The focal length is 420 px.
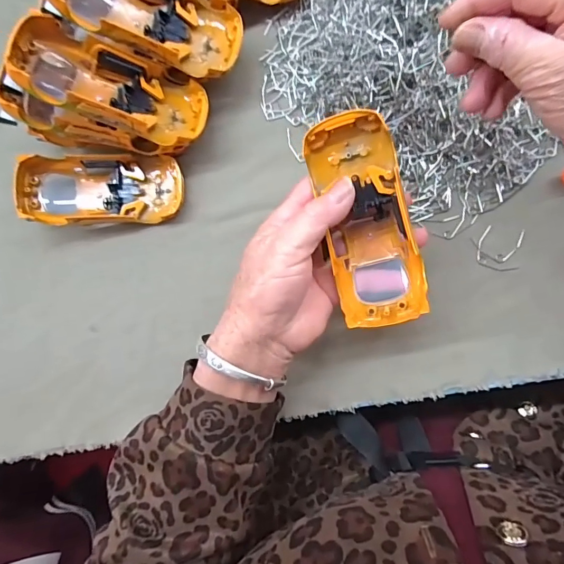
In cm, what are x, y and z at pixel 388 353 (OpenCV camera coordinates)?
(8.0, 5.4, 31.7)

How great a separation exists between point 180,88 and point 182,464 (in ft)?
0.897

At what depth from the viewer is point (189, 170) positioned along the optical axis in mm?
349

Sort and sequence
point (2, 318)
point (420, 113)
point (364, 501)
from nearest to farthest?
point (364, 501) → point (420, 113) → point (2, 318)

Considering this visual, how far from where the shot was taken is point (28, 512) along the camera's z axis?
657 mm

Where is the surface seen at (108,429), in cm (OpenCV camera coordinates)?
(-15.1, 12.8, 36.5)

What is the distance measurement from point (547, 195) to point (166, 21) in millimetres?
306

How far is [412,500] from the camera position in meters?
0.248

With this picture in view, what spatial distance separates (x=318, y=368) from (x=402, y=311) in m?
0.086

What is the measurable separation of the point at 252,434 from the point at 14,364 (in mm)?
240

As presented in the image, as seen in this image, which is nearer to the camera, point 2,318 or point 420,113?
point 420,113

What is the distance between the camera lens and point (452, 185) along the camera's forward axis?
12.20 inches

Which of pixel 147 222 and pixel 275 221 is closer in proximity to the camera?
pixel 275 221

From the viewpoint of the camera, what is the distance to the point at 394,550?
20.8 centimetres

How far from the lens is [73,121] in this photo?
305mm

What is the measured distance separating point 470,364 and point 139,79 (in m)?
0.323

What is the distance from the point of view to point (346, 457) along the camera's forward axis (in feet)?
1.227

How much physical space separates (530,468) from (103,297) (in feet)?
1.248

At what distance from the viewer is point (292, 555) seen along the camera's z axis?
22.7 centimetres

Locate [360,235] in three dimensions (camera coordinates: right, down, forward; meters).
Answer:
(0.053, -0.032, 0.285)

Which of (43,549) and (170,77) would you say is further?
(43,549)

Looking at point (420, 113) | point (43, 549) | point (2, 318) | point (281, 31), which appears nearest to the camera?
point (420, 113)

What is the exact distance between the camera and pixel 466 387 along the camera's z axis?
0.305 meters
